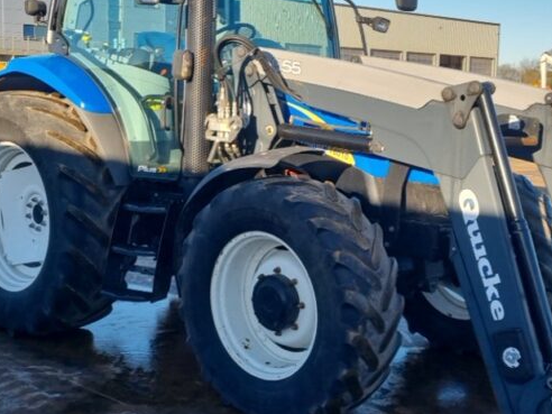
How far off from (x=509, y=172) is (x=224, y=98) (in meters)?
1.77

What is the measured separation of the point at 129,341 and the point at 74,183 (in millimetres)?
1099

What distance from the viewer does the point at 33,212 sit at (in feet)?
19.3

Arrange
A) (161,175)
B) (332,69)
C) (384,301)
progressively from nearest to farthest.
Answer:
1. (384,301)
2. (332,69)
3. (161,175)

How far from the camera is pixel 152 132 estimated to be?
5384 millimetres

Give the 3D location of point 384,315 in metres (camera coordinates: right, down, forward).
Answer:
(0.46, 0.46, 3.84)

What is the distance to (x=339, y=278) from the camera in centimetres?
387

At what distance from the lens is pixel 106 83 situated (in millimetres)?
5502

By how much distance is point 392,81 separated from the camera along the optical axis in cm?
429

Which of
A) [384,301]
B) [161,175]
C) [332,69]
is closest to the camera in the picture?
[384,301]

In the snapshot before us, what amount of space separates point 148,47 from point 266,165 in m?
1.53

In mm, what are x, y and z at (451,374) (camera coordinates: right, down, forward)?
(1019, 971, 5248)

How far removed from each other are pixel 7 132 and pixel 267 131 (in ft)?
6.06

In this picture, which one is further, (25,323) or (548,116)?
(25,323)

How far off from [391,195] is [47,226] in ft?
7.77

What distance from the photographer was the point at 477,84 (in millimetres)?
3857

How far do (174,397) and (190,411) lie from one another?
0.74 ft

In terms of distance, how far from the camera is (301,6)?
569cm

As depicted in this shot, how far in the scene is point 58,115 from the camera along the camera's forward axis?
549 centimetres

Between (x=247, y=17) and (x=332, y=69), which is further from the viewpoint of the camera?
(x=247, y=17)

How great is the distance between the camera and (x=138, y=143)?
17.6 feet

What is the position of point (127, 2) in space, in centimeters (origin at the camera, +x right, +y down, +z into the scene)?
(-90, -124, 553)

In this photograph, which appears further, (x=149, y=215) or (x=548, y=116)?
(x=149, y=215)
